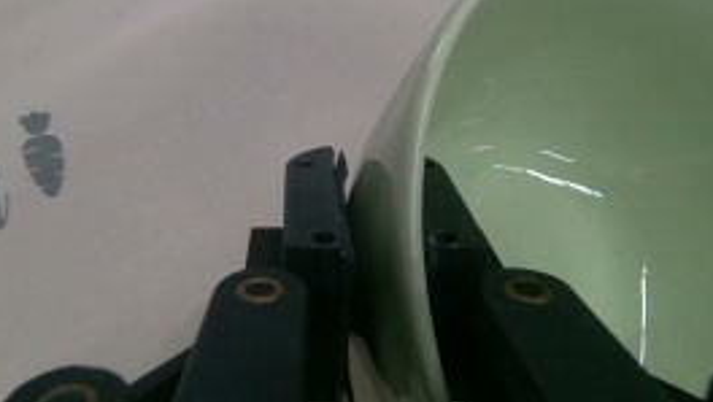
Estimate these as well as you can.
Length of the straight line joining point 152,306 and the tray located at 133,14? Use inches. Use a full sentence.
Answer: distance from point 152,306 to the tray located at 133,14 is roughly 2.8 in
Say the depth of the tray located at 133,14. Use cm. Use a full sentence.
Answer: From the viewpoint of this photo, the tray located at 133,14 is 14.0 cm away.
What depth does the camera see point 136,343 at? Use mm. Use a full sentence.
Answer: Seen from the camera, point 136,343 lies at a depth of 122 mm.
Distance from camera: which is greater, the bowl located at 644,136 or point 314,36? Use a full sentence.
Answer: Seen from the camera, of the bowl located at 644,136 and point 314,36 the further one is point 314,36.
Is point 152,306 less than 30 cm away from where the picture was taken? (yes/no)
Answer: yes
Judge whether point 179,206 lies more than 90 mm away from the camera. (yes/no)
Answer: yes
